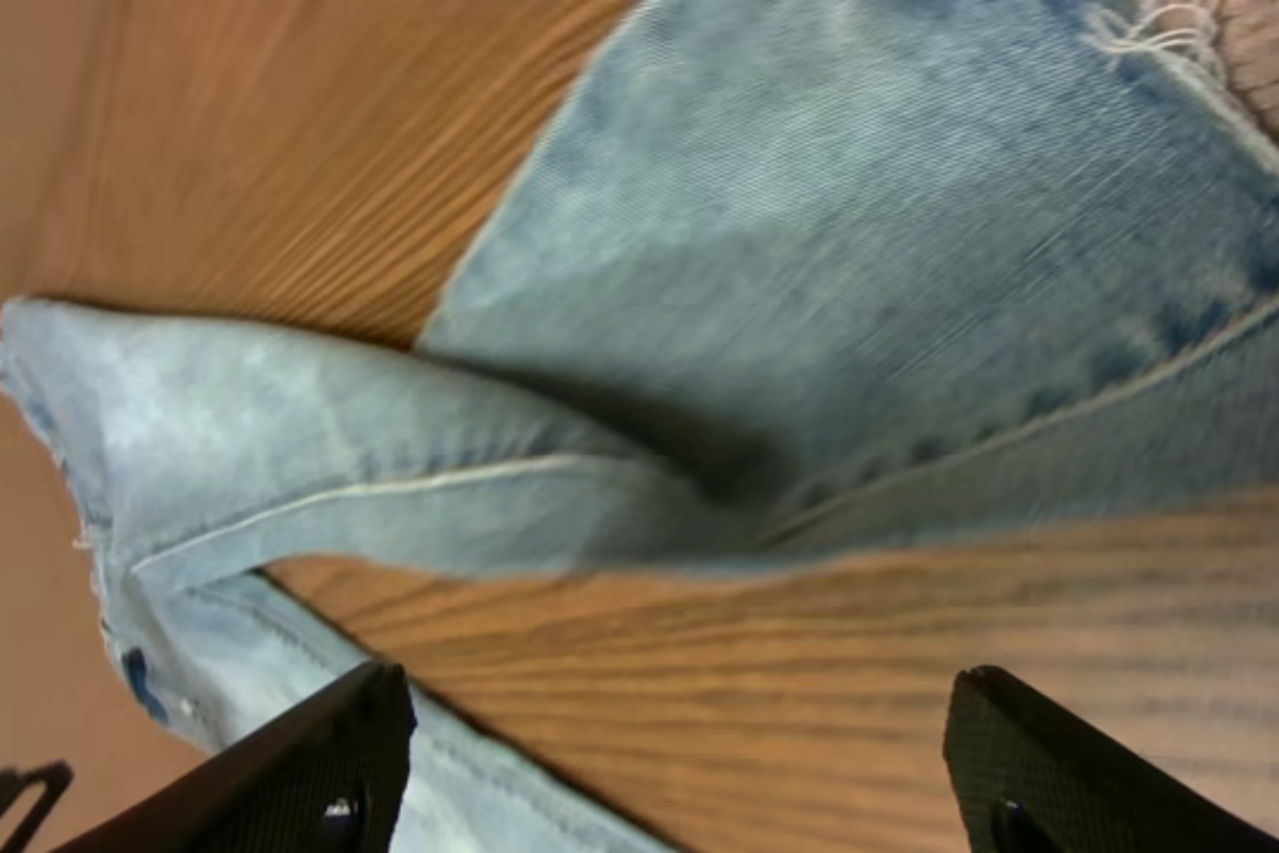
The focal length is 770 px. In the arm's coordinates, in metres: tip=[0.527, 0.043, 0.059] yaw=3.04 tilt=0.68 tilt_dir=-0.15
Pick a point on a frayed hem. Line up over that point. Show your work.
Frayed hem: at (1159, 50)
Going straight down, the gripper lands at: (904, 503)
Offset right in the image ≈ 0.025 m
Offset up in the image ≈ 0.076 m
Image right, in the arm's axes = (cos(yaw), sin(yaw)) = (cos(3.04), sin(3.04)) = (-0.995, 0.101)
Image up, in the arm's axes = (-sin(yaw), cos(yaw)) = (-0.101, -0.995)
Move = offset right × image right + offset up × image up = 0.025 × (-0.995, 0.101) + 0.076 × (-0.101, -0.995) = (-0.033, -0.073) m
New position = tip + move = (0.527, 0.043) + (-0.033, -0.073) = (0.494, -0.030) m
Length of the move = √((-0.033)² + (-0.073)²) = 0.080 m
Lined up before the move (within 0.02 m)? 0.080 ≥ 0.02, so no
